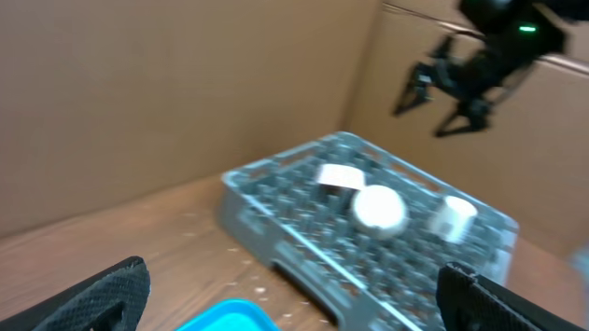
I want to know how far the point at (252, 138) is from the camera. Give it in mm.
roughly 792 millimeters

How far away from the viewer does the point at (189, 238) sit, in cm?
roughly 56.6 centimeters

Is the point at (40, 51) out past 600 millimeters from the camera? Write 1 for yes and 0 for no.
0

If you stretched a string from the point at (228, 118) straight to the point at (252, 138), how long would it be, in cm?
roughly 11.3 centimeters

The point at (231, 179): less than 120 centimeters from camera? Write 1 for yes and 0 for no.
1

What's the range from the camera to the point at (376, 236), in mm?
roughly 622 millimeters

